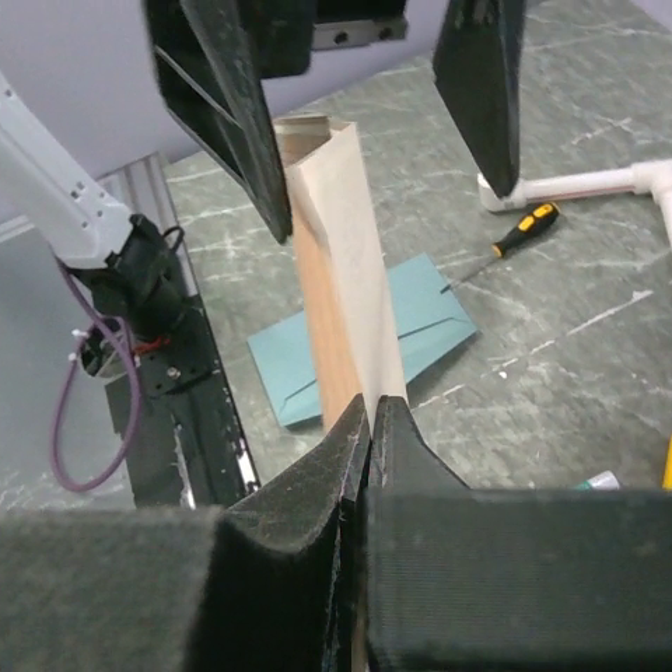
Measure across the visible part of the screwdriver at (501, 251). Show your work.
True span: about 12.6 cm
Endpoints: (467, 281), (556, 206)
Apparent span = sqrt((556 - 467)^2 + (281 - 206)^2) = 116 px
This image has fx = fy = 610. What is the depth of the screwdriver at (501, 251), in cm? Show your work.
Depth = focal length * true span / apparent span = 610 * 12.6 / 116 = 66.3 cm
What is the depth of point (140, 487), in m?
0.59
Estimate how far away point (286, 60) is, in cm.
23.5
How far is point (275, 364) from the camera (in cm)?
64.2
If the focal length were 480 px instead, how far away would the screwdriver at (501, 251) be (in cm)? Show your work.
Depth = focal length * true span / apparent span = 480 * 12.6 / 116 = 52.1 cm
